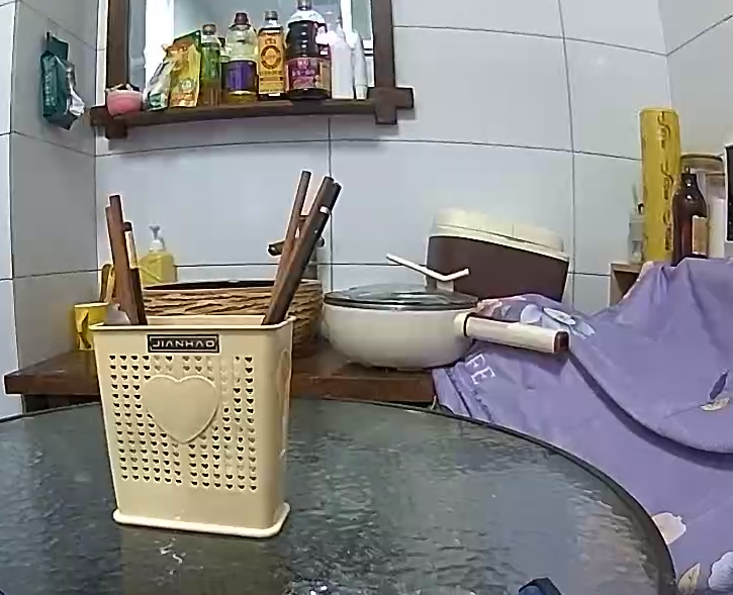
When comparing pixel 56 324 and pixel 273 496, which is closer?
pixel 273 496

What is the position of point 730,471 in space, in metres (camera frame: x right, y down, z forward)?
(0.473, 0.193, 0.674)

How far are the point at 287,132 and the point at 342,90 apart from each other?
17.6 cm

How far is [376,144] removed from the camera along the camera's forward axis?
4.788 ft

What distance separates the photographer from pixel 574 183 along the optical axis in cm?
146.4

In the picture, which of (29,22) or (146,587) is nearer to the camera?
(146,587)

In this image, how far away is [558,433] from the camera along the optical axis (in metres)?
0.897

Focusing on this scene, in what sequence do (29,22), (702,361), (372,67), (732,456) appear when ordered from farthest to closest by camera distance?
(372,67), (29,22), (702,361), (732,456)

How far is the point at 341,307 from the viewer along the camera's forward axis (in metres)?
1.072

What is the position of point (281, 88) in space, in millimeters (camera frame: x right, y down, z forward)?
(-177, -482, 1363)

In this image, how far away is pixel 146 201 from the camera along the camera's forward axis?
146.3 centimetres

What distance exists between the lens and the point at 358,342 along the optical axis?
1.064m

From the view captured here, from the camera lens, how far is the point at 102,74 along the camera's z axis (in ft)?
4.676

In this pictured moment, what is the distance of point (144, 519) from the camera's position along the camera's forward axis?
1.409 feet

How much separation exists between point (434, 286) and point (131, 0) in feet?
3.557

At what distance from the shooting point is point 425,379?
1040mm

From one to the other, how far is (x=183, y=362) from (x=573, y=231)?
125.4 cm

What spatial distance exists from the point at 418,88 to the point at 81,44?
82.4cm

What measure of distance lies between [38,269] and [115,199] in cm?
91.4

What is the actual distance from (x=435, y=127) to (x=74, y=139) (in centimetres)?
85.2

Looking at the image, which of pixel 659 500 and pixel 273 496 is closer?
pixel 273 496

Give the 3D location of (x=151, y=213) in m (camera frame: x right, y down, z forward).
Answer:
(-0.520, -0.218, 1.464)

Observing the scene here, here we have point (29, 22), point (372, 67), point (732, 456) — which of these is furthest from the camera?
point (372, 67)
